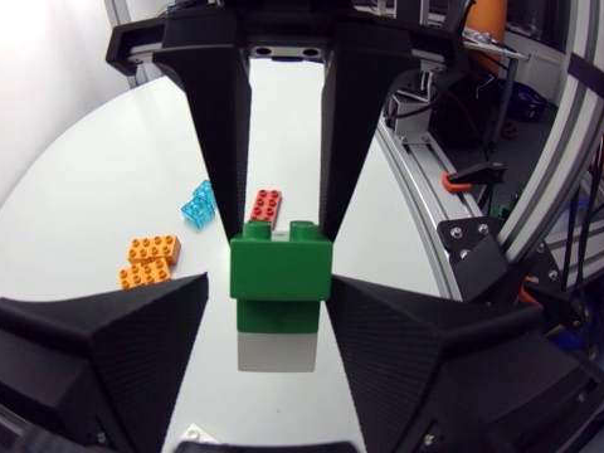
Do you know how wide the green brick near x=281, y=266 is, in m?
0.02 m.

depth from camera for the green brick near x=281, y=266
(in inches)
3 in.

